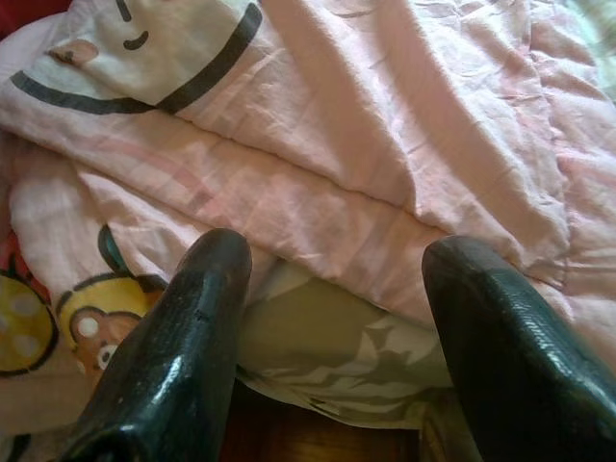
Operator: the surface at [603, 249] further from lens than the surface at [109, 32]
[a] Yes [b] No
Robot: [b]
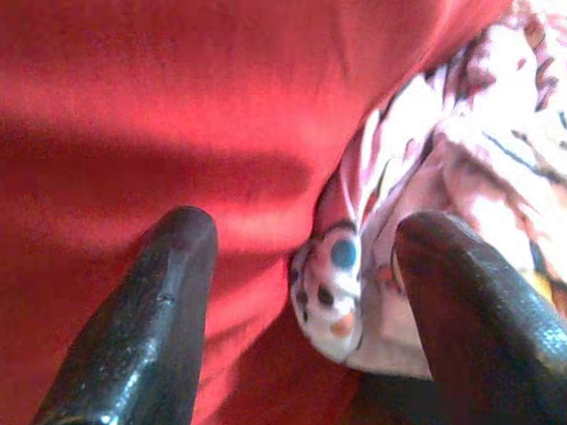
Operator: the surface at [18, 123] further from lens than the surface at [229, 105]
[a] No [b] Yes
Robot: [a]
